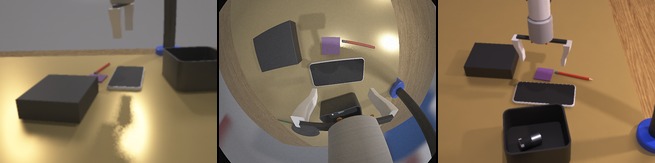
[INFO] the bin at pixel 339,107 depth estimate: 24.3 centimeters.
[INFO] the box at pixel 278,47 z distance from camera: 16.0 centimeters.
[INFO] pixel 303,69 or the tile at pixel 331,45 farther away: Pixel 303,69.
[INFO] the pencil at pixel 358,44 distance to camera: 18.8 centimeters.
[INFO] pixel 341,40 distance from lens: 19.1 centimeters.
